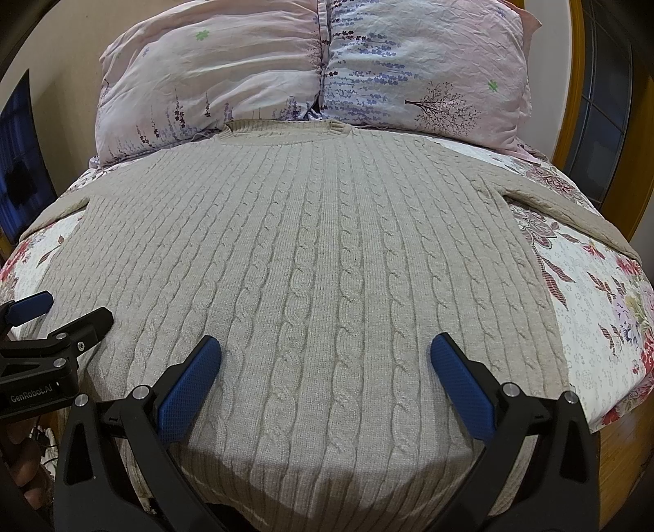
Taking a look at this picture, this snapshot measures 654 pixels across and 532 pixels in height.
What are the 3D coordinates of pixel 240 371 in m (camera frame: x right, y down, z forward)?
(-0.038, 0.047, 0.101)

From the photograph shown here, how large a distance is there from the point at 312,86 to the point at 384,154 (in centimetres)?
21.9

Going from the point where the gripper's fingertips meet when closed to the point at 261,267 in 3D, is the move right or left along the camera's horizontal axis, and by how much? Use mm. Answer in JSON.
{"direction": "left", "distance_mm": 39}

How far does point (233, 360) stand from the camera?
4.14 inches

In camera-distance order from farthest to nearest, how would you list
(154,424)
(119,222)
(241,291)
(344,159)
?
(344,159), (119,222), (241,291), (154,424)

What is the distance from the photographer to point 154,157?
12.93 inches

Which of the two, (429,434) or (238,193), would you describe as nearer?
(429,434)

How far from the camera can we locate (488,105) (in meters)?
0.317

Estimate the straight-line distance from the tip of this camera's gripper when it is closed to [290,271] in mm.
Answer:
43

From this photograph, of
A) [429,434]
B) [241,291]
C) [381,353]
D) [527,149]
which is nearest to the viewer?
[429,434]

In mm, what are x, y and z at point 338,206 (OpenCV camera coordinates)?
(10, -47, 194)

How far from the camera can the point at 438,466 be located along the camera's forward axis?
69 mm

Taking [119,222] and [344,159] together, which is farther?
[344,159]

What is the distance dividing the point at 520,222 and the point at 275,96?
393 mm

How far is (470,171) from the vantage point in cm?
24.3

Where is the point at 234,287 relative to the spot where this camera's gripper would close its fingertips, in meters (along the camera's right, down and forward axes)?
(-0.052, -0.024, 0.005)

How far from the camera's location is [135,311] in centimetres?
11.9

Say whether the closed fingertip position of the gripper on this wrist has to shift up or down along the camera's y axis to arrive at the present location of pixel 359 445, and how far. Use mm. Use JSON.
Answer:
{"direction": "down", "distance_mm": 33}

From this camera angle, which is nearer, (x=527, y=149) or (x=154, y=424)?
(x=154, y=424)

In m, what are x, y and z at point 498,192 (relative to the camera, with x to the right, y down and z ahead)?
(0.183, -0.078, 0.212)

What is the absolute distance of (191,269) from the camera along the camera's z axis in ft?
0.475

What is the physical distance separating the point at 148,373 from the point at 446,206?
24.2cm

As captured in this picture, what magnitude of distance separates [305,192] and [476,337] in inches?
6.82

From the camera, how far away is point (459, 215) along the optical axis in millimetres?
188

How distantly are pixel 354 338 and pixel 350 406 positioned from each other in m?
0.033

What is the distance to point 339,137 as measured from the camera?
332mm
